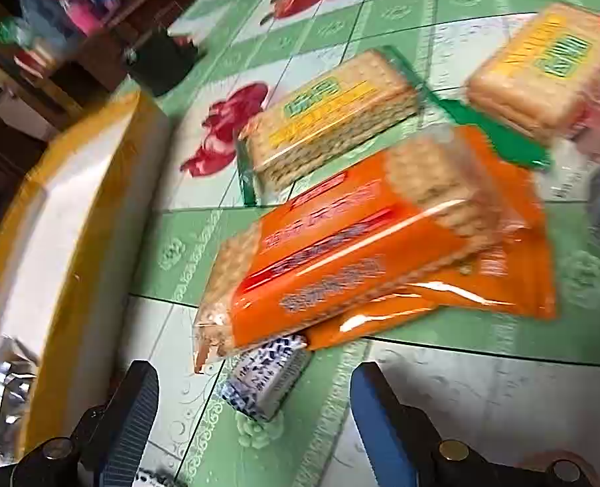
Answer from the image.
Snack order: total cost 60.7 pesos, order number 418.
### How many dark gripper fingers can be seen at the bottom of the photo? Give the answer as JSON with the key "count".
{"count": 2}

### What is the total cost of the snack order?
The total cost of the snack order is 60.7 pesos.

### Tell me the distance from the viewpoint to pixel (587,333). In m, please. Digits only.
0.102

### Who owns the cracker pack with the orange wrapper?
The photo doesn't show who owns the cracker pack, so I can't tell.

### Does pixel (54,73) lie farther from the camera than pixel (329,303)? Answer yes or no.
Yes

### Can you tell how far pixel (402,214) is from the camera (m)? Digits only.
0.111

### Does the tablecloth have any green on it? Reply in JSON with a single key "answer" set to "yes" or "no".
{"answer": "yes"}

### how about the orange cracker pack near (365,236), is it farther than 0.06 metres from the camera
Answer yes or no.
Yes

